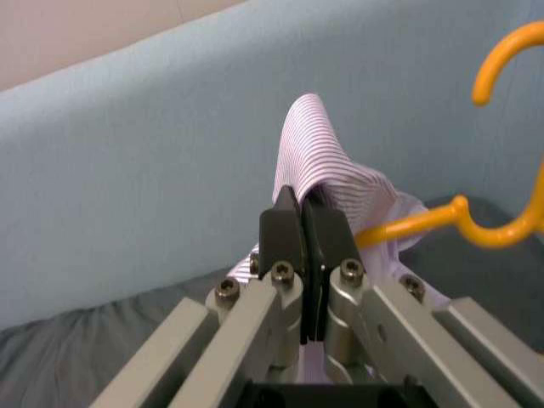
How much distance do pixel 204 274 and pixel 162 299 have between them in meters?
0.10

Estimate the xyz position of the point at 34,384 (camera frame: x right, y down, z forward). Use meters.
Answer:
(-0.474, 0.271, 0.560)

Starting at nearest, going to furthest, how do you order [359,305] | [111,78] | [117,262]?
[359,305] → [111,78] → [117,262]

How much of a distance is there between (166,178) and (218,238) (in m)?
0.16

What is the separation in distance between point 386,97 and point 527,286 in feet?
1.07

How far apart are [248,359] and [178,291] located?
0.64 meters

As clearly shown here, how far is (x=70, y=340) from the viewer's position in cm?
61.6

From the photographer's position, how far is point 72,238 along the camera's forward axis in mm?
601

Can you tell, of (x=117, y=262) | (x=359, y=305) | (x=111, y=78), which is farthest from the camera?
(x=117, y=262)

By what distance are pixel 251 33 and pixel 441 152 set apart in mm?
446

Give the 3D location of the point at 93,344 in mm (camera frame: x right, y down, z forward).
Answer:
(-379, 224, 594)

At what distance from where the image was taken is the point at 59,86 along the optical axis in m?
0.50

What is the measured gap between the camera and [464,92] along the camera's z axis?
1.783ft

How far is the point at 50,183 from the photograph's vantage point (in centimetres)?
53.7

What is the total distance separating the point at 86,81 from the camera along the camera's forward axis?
492 mm

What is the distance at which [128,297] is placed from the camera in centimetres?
69.2

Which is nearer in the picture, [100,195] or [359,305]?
[359,305]

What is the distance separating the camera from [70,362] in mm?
579

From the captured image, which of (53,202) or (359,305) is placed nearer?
(359,305)

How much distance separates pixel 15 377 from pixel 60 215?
27.1 centimetres

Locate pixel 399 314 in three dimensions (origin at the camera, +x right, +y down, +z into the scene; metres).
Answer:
(0.033, 0.021, 0.070)

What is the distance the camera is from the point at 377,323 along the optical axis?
0.08 m
